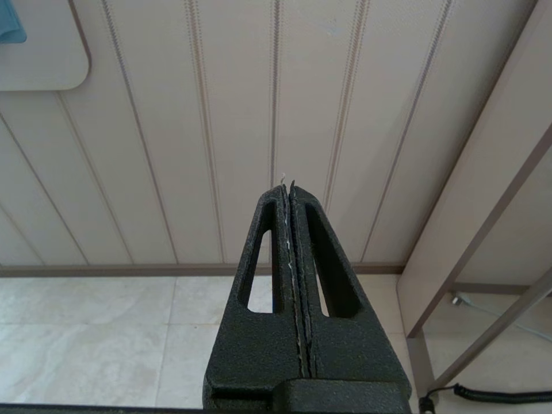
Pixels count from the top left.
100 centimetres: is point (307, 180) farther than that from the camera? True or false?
false
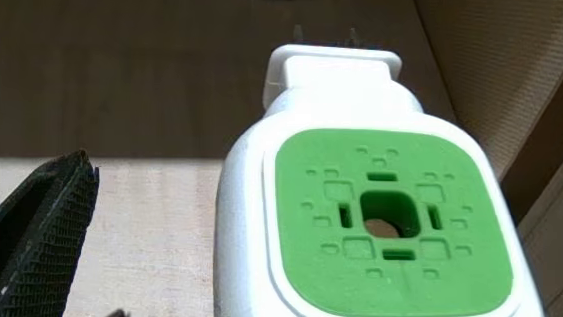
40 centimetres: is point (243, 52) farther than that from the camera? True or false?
false
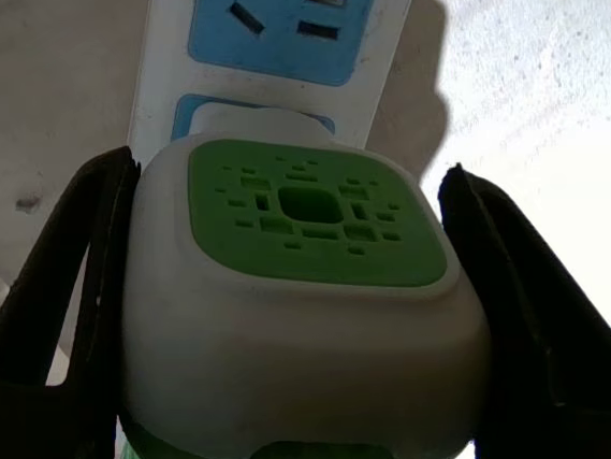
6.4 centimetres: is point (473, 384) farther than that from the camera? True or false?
true
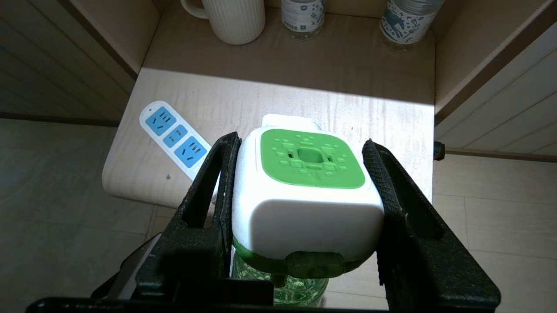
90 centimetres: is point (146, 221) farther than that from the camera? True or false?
true
